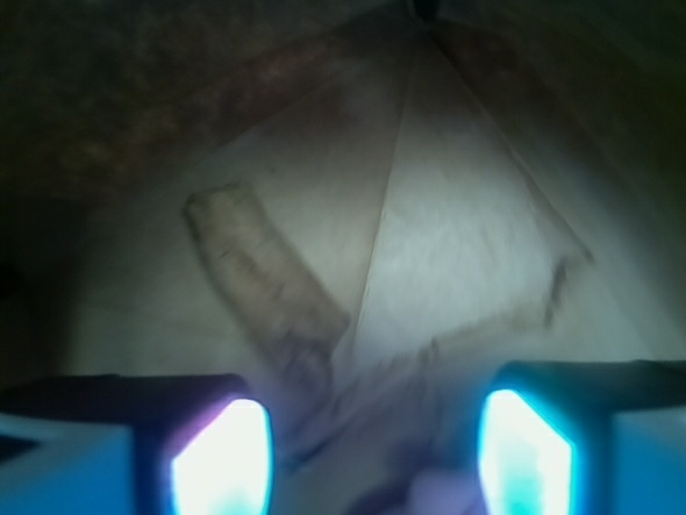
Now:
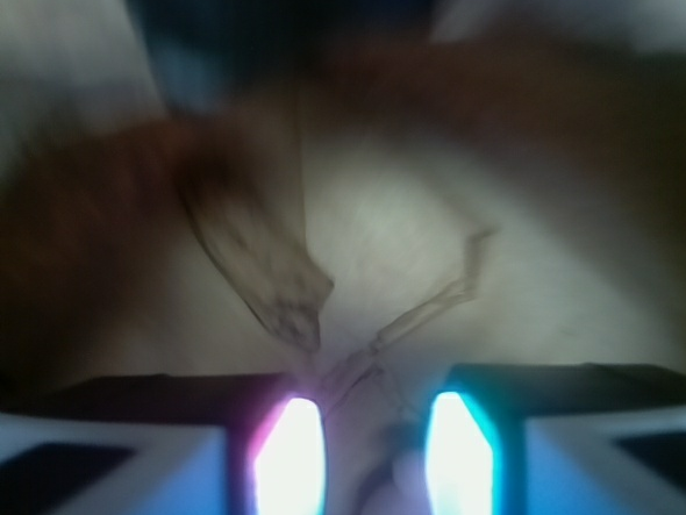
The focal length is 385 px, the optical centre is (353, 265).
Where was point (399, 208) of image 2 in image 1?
[488, 210]
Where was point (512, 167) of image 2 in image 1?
[620, 201]
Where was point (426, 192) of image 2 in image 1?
[522, 201]
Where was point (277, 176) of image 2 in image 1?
[367, 142]
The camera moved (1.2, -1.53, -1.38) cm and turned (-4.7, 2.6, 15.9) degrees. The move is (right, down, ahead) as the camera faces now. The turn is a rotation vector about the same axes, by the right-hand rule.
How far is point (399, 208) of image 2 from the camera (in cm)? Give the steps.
In image 1: (488, 210)
Lens distortion: small
With the camera's turn undone = (488, 210) rotated by (4.7, -2.6, -15.9) degrees = (447, 146)
Parallax in y = 146 − 208 = -62 px
Pixels from centre = 146 − 265 = -119 px
Depth = (focal length × move down − pixels from centre × move ahead) / parallax = (385 × (-1.53) − (-119) × (-1.38)) / (-62) = (-589.05 − 164.22) / (-62) = -753.27 / (-62) = 12.1 cm
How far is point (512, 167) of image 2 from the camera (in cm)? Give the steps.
In image 1: (620, 201)
Lens distortion: too large to triangulate
Depth ≈ 11.8 cm
